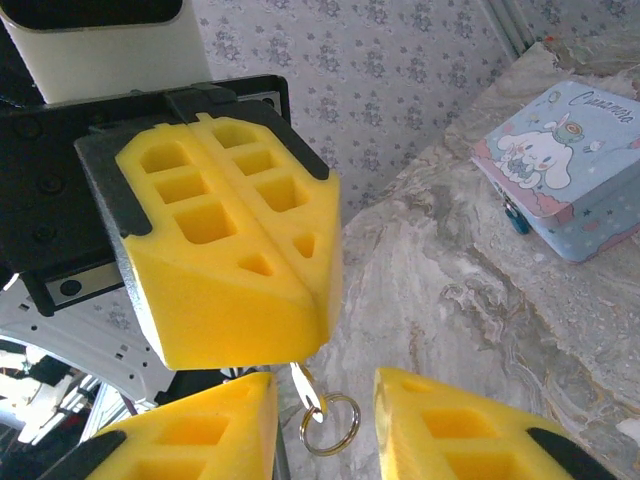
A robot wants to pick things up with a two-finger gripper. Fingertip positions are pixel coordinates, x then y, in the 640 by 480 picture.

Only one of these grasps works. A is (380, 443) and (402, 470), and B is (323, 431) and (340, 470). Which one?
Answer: B

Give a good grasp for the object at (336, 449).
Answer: [[332, 436], [360, 466]]

